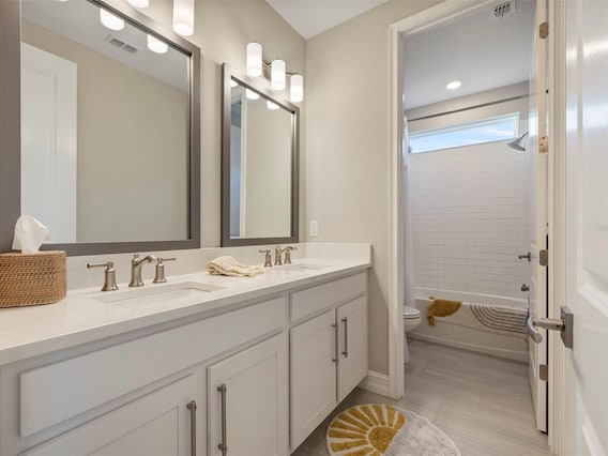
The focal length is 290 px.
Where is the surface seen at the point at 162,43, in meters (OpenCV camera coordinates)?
(-0.67, -0.87, 1.36)

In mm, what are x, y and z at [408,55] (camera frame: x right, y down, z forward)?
(906, -1515, 2623)

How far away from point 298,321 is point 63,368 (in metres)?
0.87

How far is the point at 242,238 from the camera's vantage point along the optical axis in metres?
1.78

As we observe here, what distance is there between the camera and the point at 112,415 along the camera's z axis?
68 centimetres

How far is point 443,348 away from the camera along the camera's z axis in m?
2.84

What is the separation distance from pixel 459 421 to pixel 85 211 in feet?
7.08

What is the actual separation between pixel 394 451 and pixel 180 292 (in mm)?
1253

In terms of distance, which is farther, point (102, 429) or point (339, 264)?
point (339, 264)

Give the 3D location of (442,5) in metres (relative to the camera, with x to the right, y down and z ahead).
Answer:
(0.82, -1.32, 1.78)

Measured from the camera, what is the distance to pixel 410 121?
367 centimetres

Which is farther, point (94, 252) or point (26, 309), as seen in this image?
point (94, 252)

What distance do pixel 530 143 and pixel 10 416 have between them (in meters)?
2.72

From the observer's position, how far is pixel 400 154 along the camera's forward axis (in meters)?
1.96

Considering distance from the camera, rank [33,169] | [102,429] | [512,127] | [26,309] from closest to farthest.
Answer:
1. [102,429]
2. [26,309]
3. [33,169]
4. [512,127]

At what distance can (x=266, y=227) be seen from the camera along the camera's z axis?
78.6 inches

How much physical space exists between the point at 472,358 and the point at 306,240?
1.79 metres

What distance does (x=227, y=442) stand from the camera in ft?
3.15

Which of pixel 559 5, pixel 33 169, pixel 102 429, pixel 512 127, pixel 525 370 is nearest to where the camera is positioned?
pixel 102 429

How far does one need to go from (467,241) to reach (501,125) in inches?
50.7

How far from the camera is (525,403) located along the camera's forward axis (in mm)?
1905

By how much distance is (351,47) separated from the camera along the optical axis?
6.99 ft

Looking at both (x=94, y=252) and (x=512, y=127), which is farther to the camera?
(x=512, y=127)
